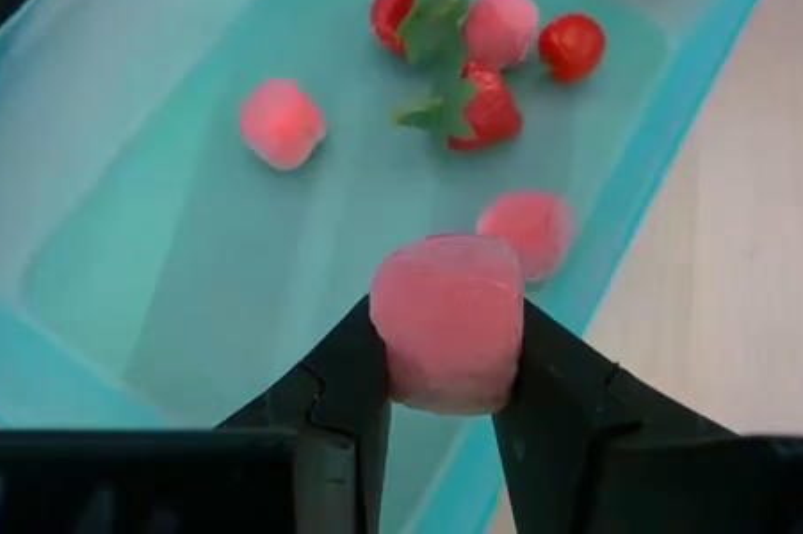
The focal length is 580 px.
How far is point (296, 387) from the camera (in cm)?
6.7
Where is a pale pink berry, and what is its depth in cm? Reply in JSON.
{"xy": [449, 321], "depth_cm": 8.6}
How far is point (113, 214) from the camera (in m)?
0.223
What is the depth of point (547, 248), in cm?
19.0
